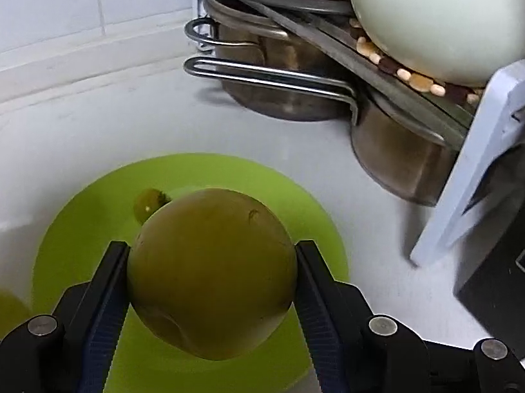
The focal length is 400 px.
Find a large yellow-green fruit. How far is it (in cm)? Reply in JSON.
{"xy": [214, 273], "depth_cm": 9.2}
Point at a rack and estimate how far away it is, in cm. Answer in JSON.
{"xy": [483, 145], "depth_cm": 17.8}
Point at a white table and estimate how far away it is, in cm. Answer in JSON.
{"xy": [90, 112], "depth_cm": 44.1}
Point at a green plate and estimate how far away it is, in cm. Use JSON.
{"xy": [77, 235], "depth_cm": 28.7}
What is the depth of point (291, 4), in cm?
33.2
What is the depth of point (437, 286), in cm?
25.5
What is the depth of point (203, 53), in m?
0.54
